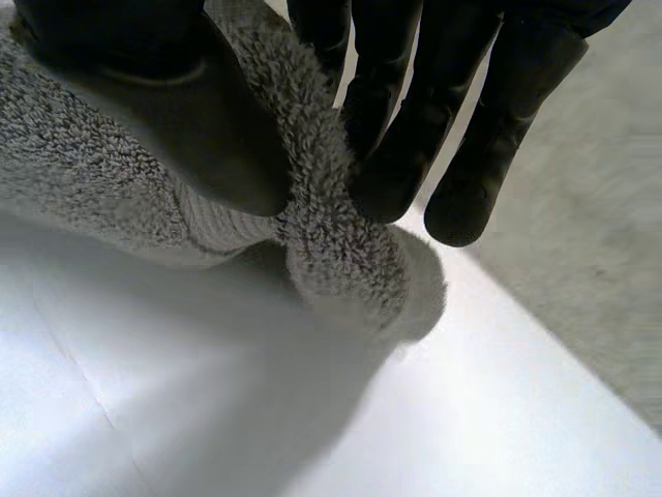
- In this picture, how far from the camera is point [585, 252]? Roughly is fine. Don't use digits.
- Fifty-five centimetres
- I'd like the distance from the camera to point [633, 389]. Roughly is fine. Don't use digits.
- Fifty-five centimetres
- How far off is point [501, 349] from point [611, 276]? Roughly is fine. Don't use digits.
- Nineteen centimetres
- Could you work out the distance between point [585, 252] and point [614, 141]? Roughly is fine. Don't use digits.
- Fifteen centimetres
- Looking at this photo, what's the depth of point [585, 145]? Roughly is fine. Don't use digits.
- Fifty-two centimetres
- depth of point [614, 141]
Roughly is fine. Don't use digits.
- Fifty-one centimetres
